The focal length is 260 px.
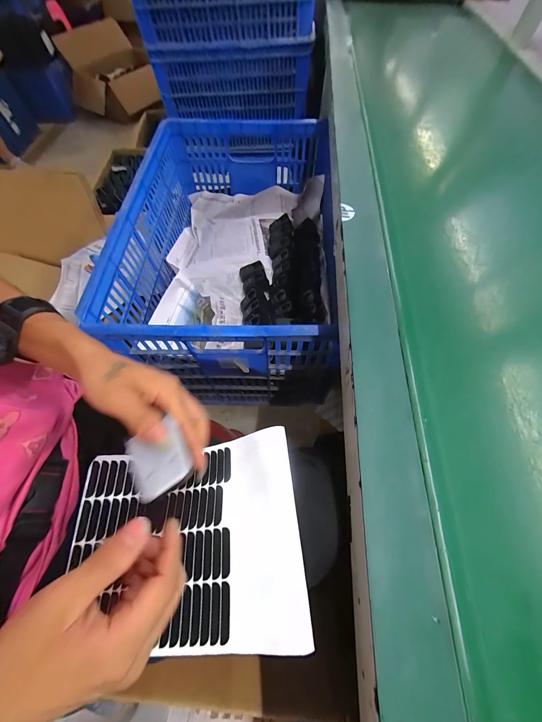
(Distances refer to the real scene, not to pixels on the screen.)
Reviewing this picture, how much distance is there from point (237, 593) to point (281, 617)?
0.136 ft

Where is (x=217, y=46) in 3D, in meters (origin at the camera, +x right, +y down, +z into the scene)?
(-0.189, -1.117, 0.920)

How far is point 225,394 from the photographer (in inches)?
27.18

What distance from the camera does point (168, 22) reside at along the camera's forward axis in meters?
0.882

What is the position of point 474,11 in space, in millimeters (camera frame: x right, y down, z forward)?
(648, -1113, 826)

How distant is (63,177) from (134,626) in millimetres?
1188

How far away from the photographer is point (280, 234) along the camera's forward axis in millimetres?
706

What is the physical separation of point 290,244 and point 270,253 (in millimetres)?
59

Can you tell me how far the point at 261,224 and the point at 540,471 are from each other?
0.794 m

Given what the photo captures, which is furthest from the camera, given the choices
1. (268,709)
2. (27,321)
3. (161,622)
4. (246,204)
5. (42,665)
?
(246,204)

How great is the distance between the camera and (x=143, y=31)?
3.025ft

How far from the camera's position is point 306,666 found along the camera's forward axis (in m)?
0.424

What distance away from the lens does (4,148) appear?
1.659 metres

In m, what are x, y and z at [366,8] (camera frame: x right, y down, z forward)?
(0.299, -1.104, 0.812)

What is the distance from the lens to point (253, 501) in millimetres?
255

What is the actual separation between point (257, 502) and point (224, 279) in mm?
609

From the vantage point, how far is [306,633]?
0.188 metres

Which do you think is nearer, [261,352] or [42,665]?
[42,665]

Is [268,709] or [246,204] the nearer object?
[268,709]

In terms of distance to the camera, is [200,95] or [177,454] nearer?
[177,454]

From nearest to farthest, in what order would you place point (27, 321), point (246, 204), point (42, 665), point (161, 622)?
point (42, 665)
point (161, 622)
point (27, 321)
point (246, 204)

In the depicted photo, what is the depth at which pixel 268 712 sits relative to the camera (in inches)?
14.97

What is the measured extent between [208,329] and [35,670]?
33.6 centimetres
